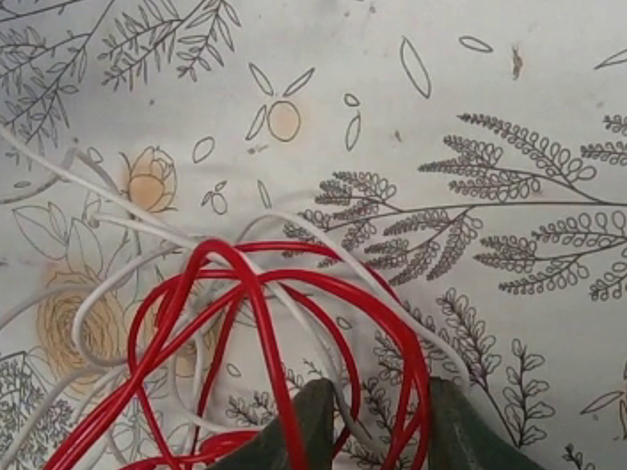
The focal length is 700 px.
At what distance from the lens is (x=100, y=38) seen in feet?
0.644

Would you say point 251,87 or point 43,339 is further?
point 43,339

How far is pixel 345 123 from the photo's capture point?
0.514ft

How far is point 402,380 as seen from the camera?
0.153m

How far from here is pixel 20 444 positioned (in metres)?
0.238

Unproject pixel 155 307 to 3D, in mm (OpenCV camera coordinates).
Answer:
(-43, 20, 194)

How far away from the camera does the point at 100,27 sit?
0.196m

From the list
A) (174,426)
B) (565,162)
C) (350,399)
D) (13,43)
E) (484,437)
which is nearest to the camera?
(484,437)

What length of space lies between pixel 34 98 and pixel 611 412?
0.178 metres

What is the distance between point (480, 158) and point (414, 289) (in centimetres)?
3.2

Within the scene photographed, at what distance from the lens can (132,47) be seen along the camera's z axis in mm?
190

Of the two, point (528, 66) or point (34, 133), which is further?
point (34, 133)

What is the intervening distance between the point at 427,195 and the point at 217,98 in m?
0.060

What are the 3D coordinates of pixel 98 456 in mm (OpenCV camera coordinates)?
(-64, 66, 209)

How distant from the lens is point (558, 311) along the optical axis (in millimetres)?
133

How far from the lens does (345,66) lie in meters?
0.155

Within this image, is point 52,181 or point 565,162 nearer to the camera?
point 565,162

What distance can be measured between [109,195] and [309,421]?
0.361 ft

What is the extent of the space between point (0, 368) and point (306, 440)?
170mm

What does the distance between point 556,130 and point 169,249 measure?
0.106 m

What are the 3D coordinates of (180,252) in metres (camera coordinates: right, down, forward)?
(-0.035, 0.005, 0.188)

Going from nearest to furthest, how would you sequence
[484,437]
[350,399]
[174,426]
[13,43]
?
1. [484,437]
2. [350,399]
3. [174,426]
4. [13,43]

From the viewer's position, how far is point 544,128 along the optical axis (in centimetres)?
13.2
